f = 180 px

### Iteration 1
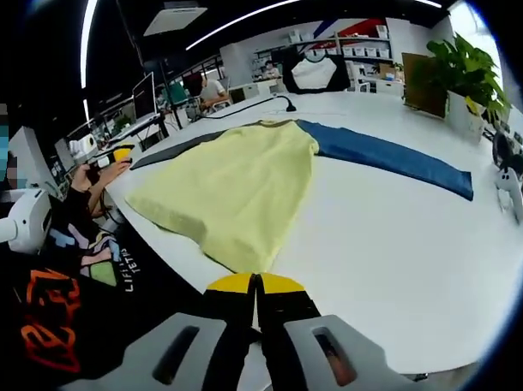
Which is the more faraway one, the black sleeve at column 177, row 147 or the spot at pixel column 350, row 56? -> The spot at pixel column 350, row 56
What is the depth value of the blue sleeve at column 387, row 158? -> 24.8 centimeters
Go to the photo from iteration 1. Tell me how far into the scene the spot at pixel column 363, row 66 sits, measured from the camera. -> 213.8 centimeters

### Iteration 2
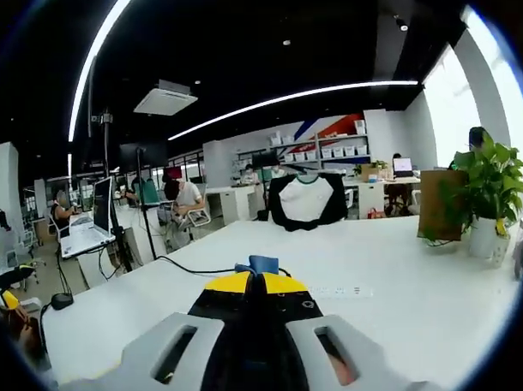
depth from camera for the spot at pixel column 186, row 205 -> 222.8 centimeters
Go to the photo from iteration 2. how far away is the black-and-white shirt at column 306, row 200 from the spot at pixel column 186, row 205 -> 173.0 centimeters
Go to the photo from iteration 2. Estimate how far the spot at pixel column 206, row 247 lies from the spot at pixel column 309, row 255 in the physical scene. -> 44.1 centimeters
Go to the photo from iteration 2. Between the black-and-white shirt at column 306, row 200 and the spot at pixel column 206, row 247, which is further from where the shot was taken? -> The black-and-white shirt at column 306, row 200
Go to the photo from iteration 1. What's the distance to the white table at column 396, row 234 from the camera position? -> 14.7 centimeters
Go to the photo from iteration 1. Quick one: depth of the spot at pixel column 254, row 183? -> 26.7 centimeters
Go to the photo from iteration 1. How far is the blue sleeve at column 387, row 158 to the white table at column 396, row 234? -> 16.3 centimeters
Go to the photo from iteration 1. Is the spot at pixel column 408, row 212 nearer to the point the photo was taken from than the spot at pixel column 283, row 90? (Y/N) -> Y
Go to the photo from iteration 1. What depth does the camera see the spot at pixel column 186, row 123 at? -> 218.9 centimeters
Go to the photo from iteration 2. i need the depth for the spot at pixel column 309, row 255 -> 58.2 centimeters
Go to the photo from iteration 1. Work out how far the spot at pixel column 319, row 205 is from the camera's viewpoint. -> 20.7 centimeters
